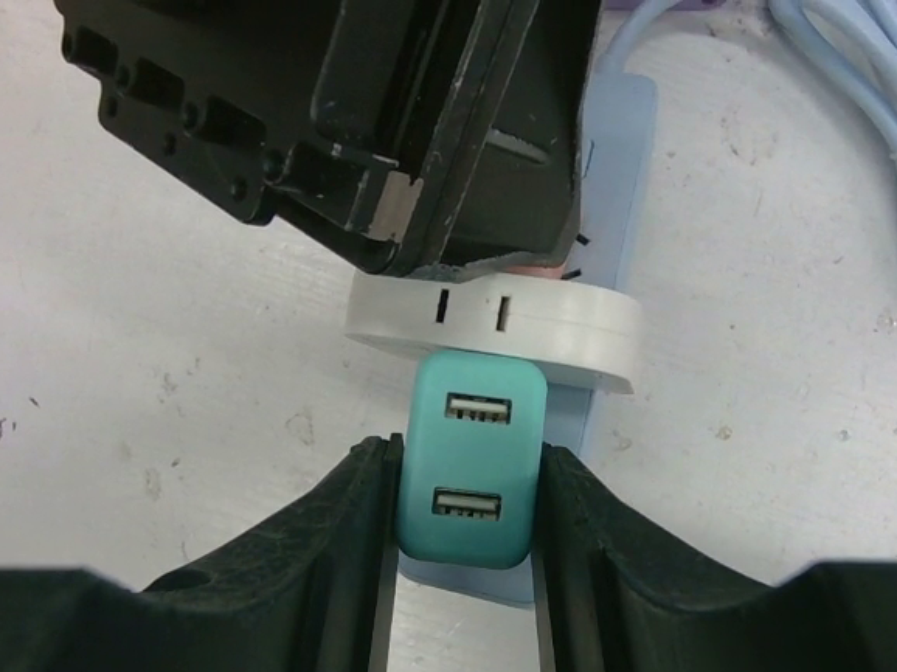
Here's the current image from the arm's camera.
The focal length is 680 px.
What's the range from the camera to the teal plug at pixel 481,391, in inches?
5.0 inches
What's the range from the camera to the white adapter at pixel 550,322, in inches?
5.5 inches
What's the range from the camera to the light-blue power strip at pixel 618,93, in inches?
8.5 inches
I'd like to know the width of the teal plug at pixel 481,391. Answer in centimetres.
2.5 centimetres
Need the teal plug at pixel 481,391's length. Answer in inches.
1.6 inches
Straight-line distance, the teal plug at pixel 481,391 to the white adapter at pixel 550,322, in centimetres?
2.2 centimetres
